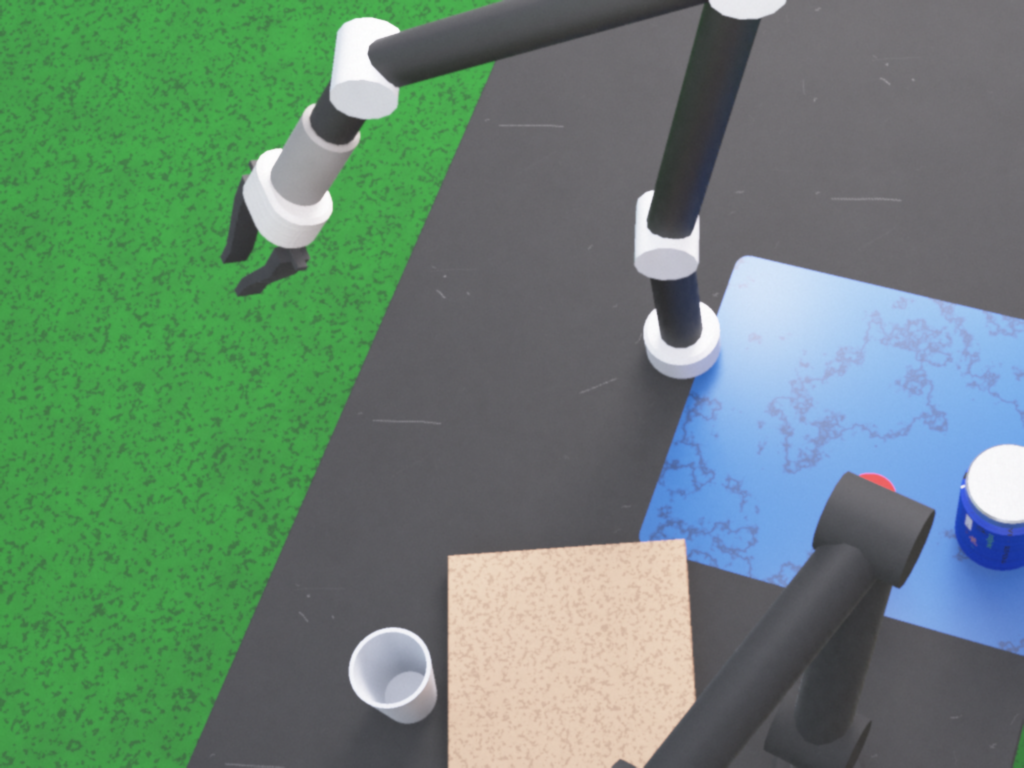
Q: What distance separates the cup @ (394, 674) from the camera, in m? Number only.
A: 1.56
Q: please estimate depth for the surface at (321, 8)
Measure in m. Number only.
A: 3.02
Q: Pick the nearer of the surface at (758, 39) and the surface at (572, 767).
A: surface at (572, 767)
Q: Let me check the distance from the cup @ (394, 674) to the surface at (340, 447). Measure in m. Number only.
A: 0.23
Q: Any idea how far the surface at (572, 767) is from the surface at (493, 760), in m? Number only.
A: 0.07
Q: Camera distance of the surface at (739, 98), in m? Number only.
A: 1.78
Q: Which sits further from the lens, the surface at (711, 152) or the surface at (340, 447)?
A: surface at (340, 447)
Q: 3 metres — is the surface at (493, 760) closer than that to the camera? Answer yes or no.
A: Yes.
